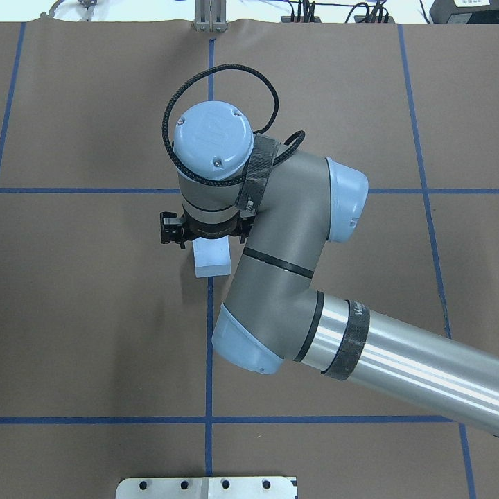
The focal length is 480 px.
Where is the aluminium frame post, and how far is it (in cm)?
(210, 15), 99.2 cm
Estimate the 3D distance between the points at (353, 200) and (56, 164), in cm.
64.8
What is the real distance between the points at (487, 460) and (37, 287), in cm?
77.3
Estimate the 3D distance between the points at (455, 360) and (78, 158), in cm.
73.5
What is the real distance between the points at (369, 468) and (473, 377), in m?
0.353
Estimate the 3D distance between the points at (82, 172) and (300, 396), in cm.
55.8
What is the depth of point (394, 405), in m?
0.767
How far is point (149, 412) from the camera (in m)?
0.762
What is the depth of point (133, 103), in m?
0.972
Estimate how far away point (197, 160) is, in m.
0.442
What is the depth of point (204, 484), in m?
0.699
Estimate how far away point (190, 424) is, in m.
0.757
